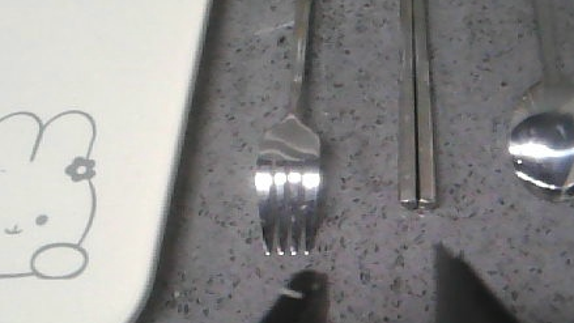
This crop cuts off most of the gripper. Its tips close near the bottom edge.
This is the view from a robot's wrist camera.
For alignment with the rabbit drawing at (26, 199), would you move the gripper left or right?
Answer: The answer is left.
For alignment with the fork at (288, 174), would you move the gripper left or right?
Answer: The answer is left.
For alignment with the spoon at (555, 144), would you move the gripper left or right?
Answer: The answer is right.
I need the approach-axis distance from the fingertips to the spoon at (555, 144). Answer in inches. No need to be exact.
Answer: Around 5 inches forward.
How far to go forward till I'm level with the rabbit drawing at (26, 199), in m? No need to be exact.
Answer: Roughly 0.13 meters ahead of the tips.
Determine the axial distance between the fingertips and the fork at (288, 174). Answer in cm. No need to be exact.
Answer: 13 centimeters or so.
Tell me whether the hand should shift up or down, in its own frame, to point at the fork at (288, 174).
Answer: Shift down.
